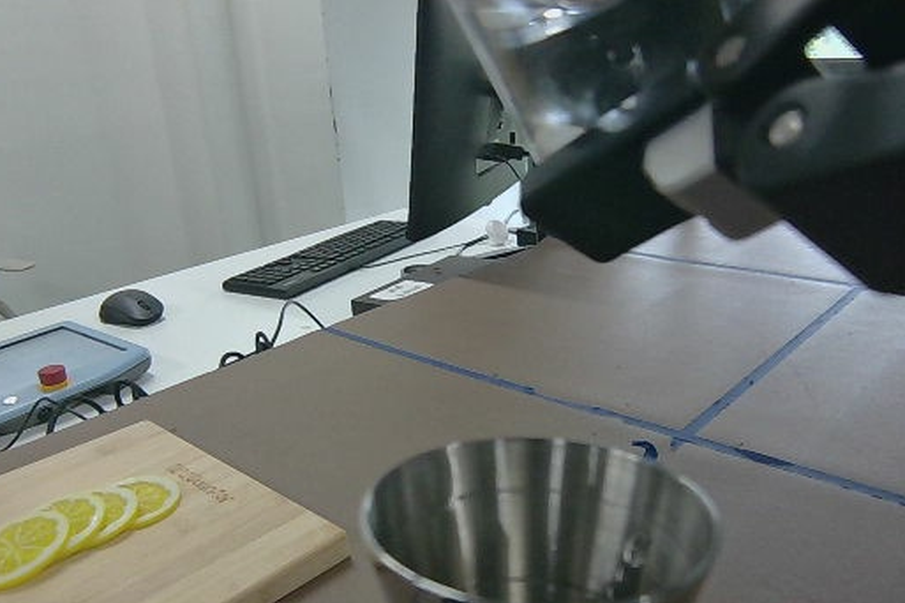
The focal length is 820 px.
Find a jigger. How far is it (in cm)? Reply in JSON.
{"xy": [542, 565], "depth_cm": 23.4}
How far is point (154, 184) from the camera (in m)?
2.724
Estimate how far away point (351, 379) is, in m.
0.708
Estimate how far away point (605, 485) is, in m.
0.231
